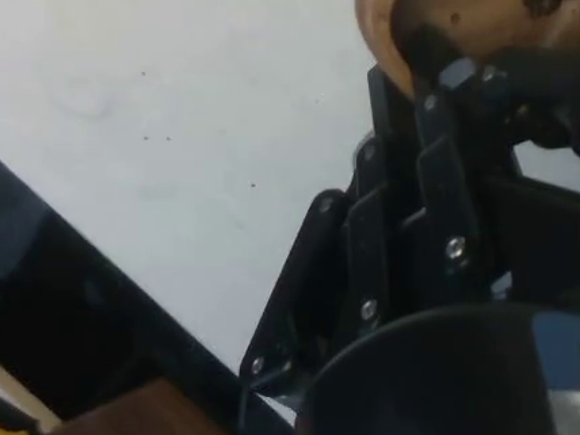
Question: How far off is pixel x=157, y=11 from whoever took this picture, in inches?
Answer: About 19.8 inches.

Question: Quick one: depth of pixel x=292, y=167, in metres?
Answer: About 0.535 metres.

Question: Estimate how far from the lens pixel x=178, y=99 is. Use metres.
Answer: About 0.546 metres.

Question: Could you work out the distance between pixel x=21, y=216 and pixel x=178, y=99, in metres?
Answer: About 1.450 metres.

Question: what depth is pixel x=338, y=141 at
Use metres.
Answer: About 0.499 metres.

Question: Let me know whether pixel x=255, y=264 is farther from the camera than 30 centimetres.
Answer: Yes.

